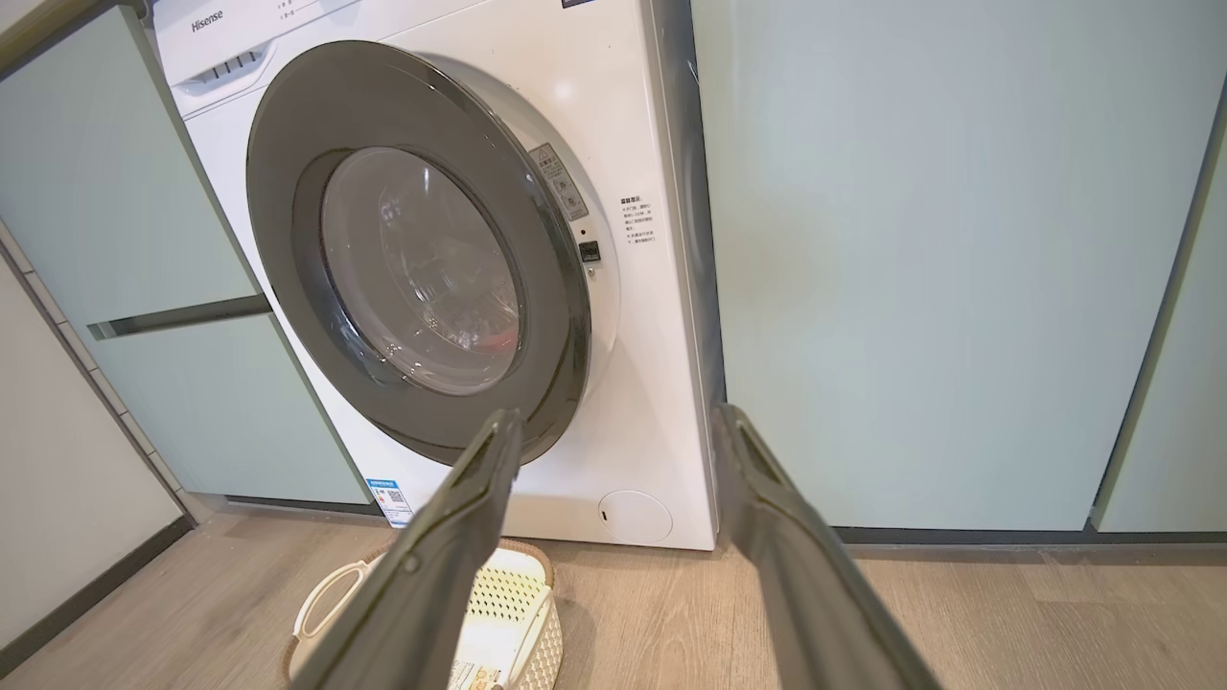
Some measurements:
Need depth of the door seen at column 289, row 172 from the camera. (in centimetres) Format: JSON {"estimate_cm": 55.3}
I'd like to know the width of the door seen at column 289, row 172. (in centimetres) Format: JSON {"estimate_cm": 51.5}
